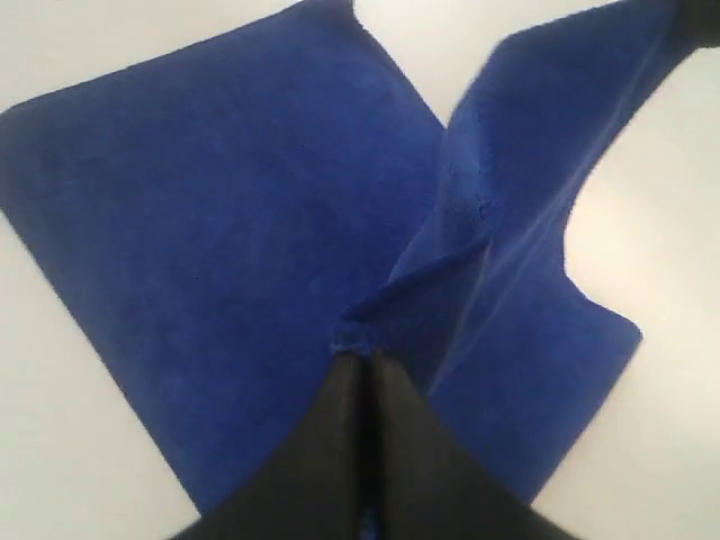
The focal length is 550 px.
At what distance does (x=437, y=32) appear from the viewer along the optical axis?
493mm

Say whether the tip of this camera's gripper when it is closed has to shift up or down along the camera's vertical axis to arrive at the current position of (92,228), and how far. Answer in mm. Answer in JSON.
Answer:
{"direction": "up", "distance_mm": 41}

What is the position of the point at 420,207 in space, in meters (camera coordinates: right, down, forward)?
(0.044, -0.027, 0.394)

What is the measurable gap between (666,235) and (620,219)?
0.043m

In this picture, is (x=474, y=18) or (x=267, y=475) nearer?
(x=267, y=475)

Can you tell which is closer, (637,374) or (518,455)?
(518,455)

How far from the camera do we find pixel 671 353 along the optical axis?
0.412 m

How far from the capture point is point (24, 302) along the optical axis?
31.1 centimetres

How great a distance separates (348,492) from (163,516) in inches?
10.28

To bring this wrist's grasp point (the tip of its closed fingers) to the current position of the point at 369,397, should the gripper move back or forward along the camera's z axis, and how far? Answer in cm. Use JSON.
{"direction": "back", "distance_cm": 2.3}

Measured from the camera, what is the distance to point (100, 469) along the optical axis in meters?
0.287

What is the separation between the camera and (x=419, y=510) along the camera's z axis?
6.4 cm

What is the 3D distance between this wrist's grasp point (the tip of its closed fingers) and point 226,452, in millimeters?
208

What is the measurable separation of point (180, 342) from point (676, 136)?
482 millimetres

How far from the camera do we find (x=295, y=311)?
33.7cm

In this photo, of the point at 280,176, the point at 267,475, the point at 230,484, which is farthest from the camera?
the point at 280,176

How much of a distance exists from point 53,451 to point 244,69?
0.273 meters

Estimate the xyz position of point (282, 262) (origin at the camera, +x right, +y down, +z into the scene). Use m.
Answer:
(-0.047, 0.011, 0.348)

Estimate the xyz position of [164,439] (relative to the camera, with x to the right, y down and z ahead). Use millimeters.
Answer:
(-102, 103, 295)

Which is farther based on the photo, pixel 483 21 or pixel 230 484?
pixel 483 21

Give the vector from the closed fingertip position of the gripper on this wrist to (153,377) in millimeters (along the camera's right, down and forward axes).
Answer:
(-113, 40, 183)

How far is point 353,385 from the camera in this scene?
9.9cm

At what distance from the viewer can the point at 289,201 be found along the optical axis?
0.367m

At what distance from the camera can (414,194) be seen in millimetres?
398

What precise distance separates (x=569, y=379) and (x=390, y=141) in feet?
0.682

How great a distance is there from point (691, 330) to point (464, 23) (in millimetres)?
321

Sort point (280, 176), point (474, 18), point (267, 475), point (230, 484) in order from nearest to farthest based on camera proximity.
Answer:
point (267, 475) < point (230, 484) < point (280, 176) < point (474, 18)
